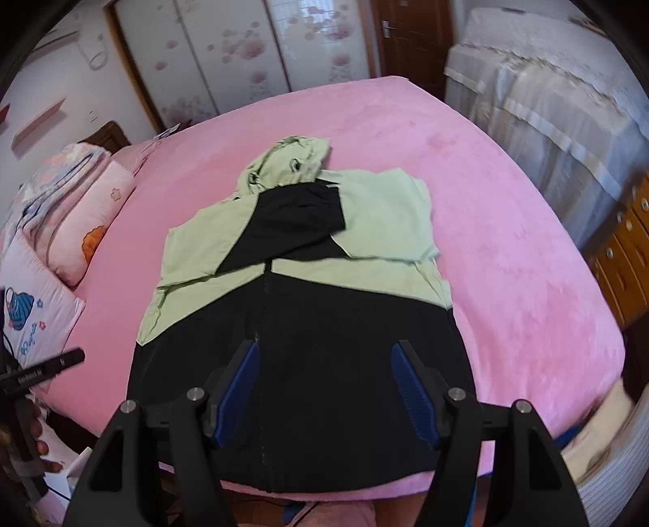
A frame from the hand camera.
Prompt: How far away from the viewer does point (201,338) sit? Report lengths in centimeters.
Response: 35.2 centimeters.

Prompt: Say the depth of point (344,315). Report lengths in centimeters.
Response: 33.3 centimeters.

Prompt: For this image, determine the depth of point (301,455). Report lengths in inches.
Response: 9.6 inches.

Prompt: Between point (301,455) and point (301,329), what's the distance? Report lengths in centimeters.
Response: 16.9 centimeters.

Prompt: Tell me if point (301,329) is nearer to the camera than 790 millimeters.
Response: Yes.

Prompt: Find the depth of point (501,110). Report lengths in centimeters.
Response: 78.6 centimeters.

